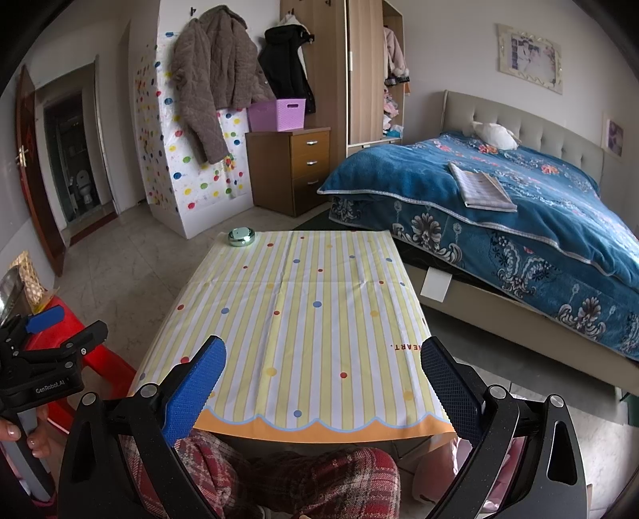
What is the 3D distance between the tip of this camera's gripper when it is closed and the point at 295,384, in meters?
0.201

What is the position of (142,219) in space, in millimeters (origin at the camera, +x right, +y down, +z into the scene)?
(-1705, -491, 1843)

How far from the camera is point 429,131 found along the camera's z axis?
6.763ft

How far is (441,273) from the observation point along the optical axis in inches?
26.79

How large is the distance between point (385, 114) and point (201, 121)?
1.648 m

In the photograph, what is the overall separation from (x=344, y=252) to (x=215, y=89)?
4.383ft

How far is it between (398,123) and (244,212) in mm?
1776

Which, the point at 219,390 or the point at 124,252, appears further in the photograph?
the point at 124,252

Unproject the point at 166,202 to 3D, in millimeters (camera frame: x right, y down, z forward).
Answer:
(-1079, -477, 1411)

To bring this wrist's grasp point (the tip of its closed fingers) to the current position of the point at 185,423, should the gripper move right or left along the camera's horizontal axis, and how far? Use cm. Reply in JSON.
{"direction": "left", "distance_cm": 5.0}

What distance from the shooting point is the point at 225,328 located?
0.367m

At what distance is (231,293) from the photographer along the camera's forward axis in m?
0.433

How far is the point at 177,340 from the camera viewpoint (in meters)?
0.341

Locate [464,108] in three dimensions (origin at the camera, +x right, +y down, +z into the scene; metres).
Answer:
(1.322, -1.526, 1.643)

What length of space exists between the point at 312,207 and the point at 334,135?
21.59 inches

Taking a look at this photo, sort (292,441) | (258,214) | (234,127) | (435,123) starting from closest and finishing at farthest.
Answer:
(292,441) → (234,127) → (258,214) → (435,123)

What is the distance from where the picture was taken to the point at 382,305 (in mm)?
408

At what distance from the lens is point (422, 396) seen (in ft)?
0.891

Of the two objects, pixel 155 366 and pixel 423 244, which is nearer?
pixel 155 366

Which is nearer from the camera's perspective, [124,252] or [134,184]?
[124,252]

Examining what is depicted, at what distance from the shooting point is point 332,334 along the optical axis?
0.361 metres

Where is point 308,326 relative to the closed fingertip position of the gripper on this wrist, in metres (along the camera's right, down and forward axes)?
(-0.023, 0.048, 0.244)

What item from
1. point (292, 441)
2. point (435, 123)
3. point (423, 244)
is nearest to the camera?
point (292, 441)

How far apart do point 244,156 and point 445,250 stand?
1514mm

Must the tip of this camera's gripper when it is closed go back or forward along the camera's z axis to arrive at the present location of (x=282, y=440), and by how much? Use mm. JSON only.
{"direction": "forward", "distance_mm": 106}

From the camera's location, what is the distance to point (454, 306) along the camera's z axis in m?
0.713

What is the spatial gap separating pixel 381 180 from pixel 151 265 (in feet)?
4.573
